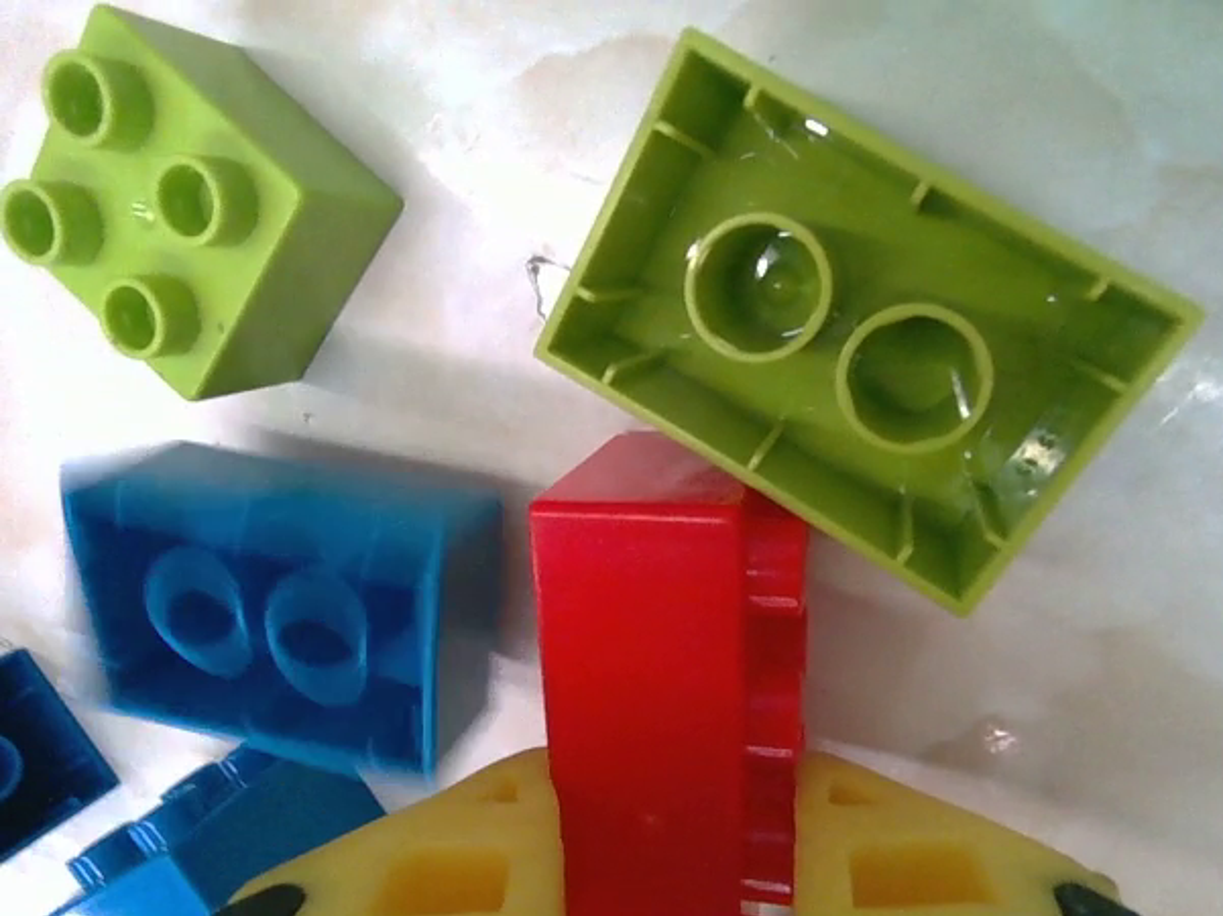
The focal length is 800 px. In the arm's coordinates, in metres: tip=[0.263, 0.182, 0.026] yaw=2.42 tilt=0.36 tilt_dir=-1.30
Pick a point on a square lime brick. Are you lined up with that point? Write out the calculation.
Square lime brick: at (196, 202)
Where the gripper would land: (656, 799)
Offset right in the picture ~ -0.053 m
Offset up in the picture ~ 0.068 m
Picture right, in the arm's axes = (cos(yaw), sin(yaw)) = (cos(2.42), sin(2.42)) = (-0.751, 0.661)
Picture up, in the arm's axes = (-sin(yaw), cos(yaw)) = (-0.661, -0.751)
Move = offset right * picture right + offset up * picture up = -0.053 * (-0.751, 0.661) + 0.068 * (-0.661, -0.751) = (-0.005, -0.086) m
New position = tip + move = (0.263, 0.182) + (-0.005, -0.086) = (0.258, 0.096) m
Distance to move = sqrt((-0.005)**2 + (-0.086)**2) = 0.086 m
Lined up (within 0.02 m)? 0.086 >= 0.02, so no
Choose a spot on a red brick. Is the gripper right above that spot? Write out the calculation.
Red brick: at (660, 634)
Where the gripper would land: (656, 799)
Offset right in the picture ~ 0.005 m
Offset up in the picture ~ 0.028 m
Picture right, in the arm's axes = (cos(yaw), sin(yaw)) = (cos(2.42), sin(2.42)) = (-0.751, 0.661)
Picture up, in the arm's axes = (-sin(yaw), cos(yaw)) = (-0.661, -0.751)
Move = offset right * picture right + offset up * picture up = 0.005 * (-0.751, 0.661) + 0.028 * (-0.661, -0.751) = (-0.022, -0.018) m
New position = tip + move = (0.263, 0.182) + (-0.022, -0.018) = (0.241, 0.164) m
Distance to move = sqrt((-0.022)**2 + (-0.018)**2) = 0.028 m
Lined up (within 0.02 m)? 0.028 >= 0.02, so no
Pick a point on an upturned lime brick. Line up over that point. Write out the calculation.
Upturned lime brick: at (865, 377)
Where the gripper would land: (656, 799)
Offset right in the picture ~ 0.020 m
Offset up in the picture ~ 0.048 m
Picture right, in the arm's axes = (cos(yaw), sin(yaw)) = (cos(2.42), sin(2.42)) = (-0.751, 0.661)
Picture up, in the arm's axes = (-sin(yaw), cos(yaw)) = (-0.661, -0.751)
Move = offset right * picture right + offset up * picture up = 0.020 * (-0.751, 0.661) + 0.048 * (-0.661, -0.751) = (-0.047, -0.023) m
New position = tip + move = (0.263, 0.182) + (-0.047, -0.023) = (0.216, 0.159) m
Distance to move = sqrt((-0.047)**2 + (-0.023)**2) = 0.052 m
Lined up before the move (within 0.02 m)? 0.052 >= 0.02, so no
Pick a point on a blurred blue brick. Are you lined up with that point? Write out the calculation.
Blurred blue brick: at (277, 634)
Where the gripper would land: (656, 799)
Offset right in the picture ~ -0.047 m
Offset up in the picture ~ 0.017 m
Picture right, in the arm's axes = (cos(yaw), sin(yaw)) = (cos(2.42), sin(2.42)) = (-0.751, 0.661)
Picture up, in the arm's axes = (-sin(yaw), cos(yaw)) = (-0.661, -0.751)
Move = offset right * picture right + offset up * picture up = -0.047 * (-0.751, 0.661) + 0.017 * (-0.661, -0.751) = (0.024, -0.044) m
New position = tip + move = (0.263, 0.182) + (0.024, -0.044) = (0.287, 0.138) m
Distance to move = sqrt(0.024**2 + (-0.044)**2) = 0.050 m
Lined up (within 0.02 m)? 0.050 >= 0.02, so no
